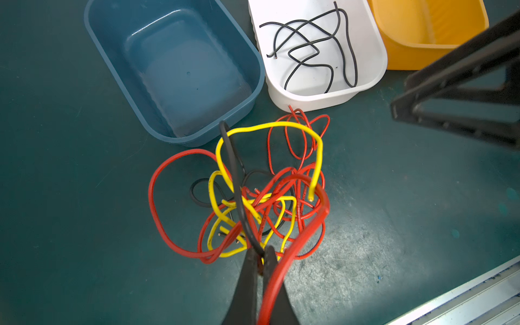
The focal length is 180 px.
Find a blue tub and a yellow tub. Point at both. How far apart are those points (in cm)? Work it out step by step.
Blue tub: at (183, 60), depth ≈ 30.0 cm
Yellow tub: at (423, 27), depth ≈ 32.7 cm
Gap in the image plane ≈ 42.6 cm
Depth gap = 32.7 − 30.0 = 2.7 cm
Straight-line distance = √(gap in the image plane² + depth gap²) = √(42.6² + 2.7²) = 42.7 cm
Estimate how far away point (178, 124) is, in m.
0.277
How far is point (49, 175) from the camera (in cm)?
26.1
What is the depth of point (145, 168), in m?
0.267
